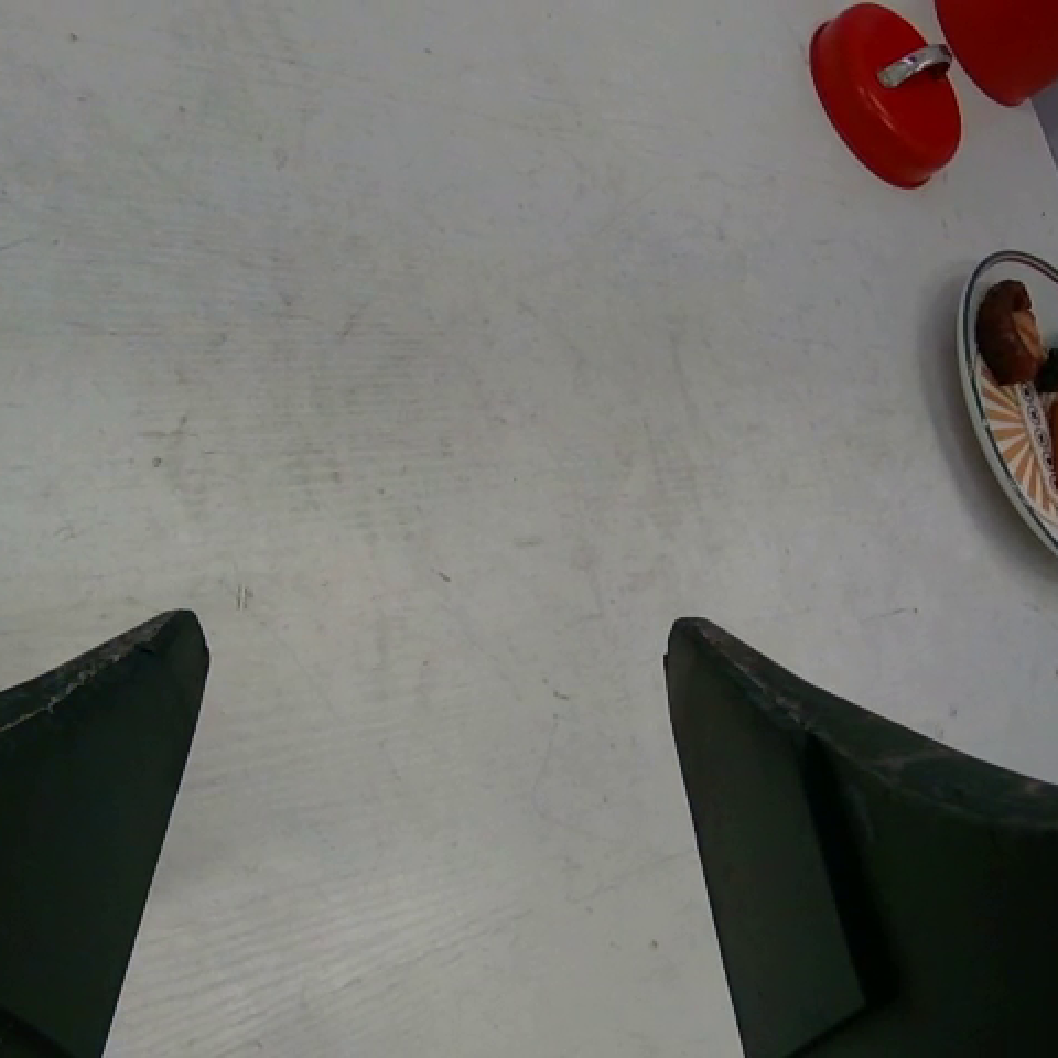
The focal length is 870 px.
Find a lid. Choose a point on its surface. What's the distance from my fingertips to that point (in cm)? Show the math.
Where the fingertips would meet: at (430, 634), depth ≈ 14.9 cm
Lid: at (882, 87), depth ≈ 47.1 cm
Ahead = object depth - fingertip depth = 47.1 - 14.9 = 32.2 cm
Right of the fingertips ≈ 23.7 cm
Down from the fingertips ≈ -26.4 cm
Total distance = sqrt(ahead^2 + right^2 + down^2) = sqrt(32.2^2 + 23.7^2 + (-26.4)^2) = 47.9 cm
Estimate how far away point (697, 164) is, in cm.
40.7
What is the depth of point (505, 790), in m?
0.27
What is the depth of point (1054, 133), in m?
0.66
